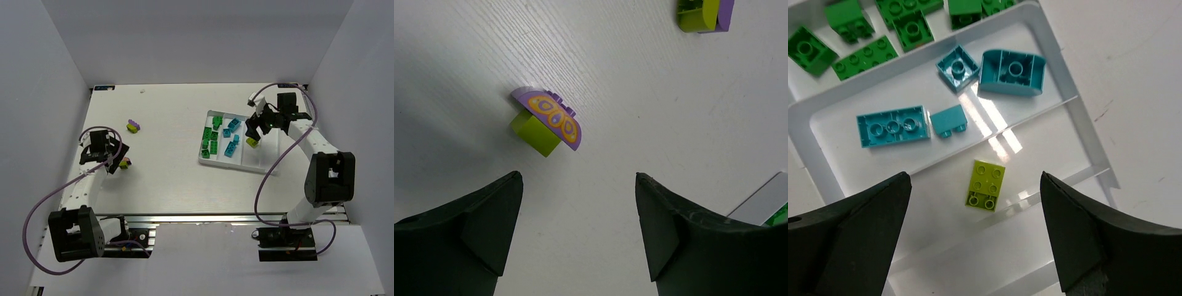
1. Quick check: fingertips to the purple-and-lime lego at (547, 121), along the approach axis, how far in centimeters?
~5.0 cm
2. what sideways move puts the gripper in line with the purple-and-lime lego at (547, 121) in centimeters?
left: 2.5 cm
